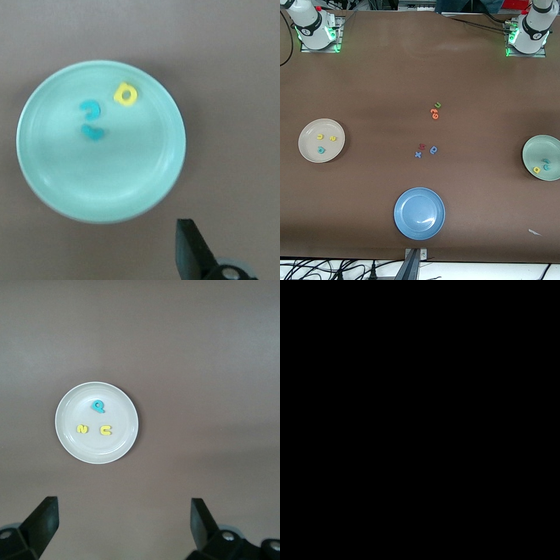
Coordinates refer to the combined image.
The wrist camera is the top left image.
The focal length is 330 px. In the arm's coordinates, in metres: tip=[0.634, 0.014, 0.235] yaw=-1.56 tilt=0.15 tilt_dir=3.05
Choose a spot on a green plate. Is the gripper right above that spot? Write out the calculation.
Green plate: pixel (141, 166)
Going straight down, the gripper lands at: (95, 109)
Gap right in the image ≈ 0.055 m
Gap up in the image ≈ -0.073 m
Image right, in the arm's axes = (cos(yaw), sin(yaw)) = (cos(-1.56), sin(-1.56)) = (0.011, -1.000)
Image up, in the arm's axes = (-sin(yaw), cos(yaw)) = (1.000, 0.011)
Move = gap right × image right + gap up × image up = 0.055 × (0.011, -1.000) + (-0.073) × (1.000, 0.011) = (-0.072, -0.056) m
Target = tip + move = (0.634, 0.014) + (-0.072, -0.056) = (0.562, -0.042) m
Length of the move = √((-0.072)² + (-0.056)²) = 0.091 m
Lined up (within 0.02 m)? 0.091 ≥ 0.02, so no
